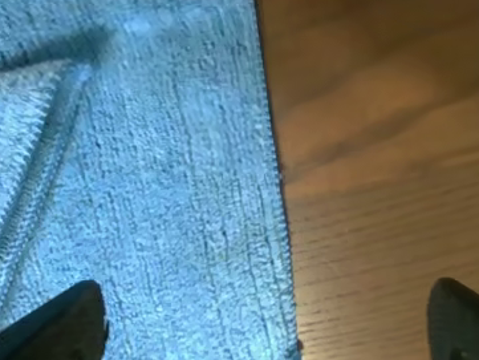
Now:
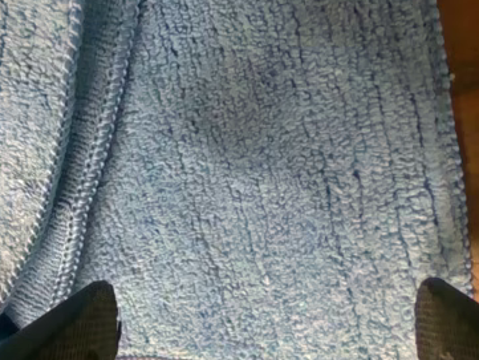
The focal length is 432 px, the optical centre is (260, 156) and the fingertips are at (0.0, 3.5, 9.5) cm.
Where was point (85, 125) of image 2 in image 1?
[22, 196]
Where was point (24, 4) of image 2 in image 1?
out of view
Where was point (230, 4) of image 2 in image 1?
[143, 119]
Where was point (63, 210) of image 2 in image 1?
out of view
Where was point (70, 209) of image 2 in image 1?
[2, 262]
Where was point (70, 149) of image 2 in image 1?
[11, 215]
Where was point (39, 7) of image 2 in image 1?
[6, 117]
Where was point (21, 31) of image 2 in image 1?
out of view
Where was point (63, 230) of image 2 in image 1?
out of view
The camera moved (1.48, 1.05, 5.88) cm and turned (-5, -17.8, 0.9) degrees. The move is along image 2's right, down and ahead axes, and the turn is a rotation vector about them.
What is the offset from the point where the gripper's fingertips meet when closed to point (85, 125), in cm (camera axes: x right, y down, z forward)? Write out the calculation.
In image 1: (22, 196)
Lens distortion: small
Corrected for the turn = (22, 196) rotated by (5, 17.8, -0.9) degrees = (177, 158)
Disparity in x = 177 − 85 = 92 px
Pixels from centre = 177 − 260 = -83 px
Depth = (focal length × move right − pixels from centre × move ahead) / disparity = (432 × 1.48 − (-83) × 5.88) / 92 = (639.36 − (-488.04)) / 92 = 1127.4 / 92 = 12.3 cm
Right of the camera = (x − centre x) × depth / focal length = (85 − 260) × 12.3 / 432 = -5.0 cm
Down from the camera = (y − centre y) × depth / focal length = (125 − 156) × 12.3 / 432 = -0.9 cm
Offset = (right, down, depth) − fingertips = (-5.0, -0.9, 12.3) − (0.0, 3.5, 9.5) = (-5.0, -4.4, 2.8) cm
Between the fingers? no
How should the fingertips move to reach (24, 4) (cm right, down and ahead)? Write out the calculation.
In image 1: out of view, so can't triangulate
Estimated depth ≈ 10.2 cm
Right of the camera = (x − centre x) × depth / focal length = (24 − 260) × 10.2 / 432 = -5.6 cm
Down from the camera = (y − centre y) × depth / focal length = (4 − 156) × 10.2 / 432 = -3.6 cm
Offset = (right, down, depth) − fingertips = (-5.6, -3.6, 10.2) − (0.0, 3.5, 9.5) = (-5.6, -7.1, 0.7) cm
Between the fingers? no
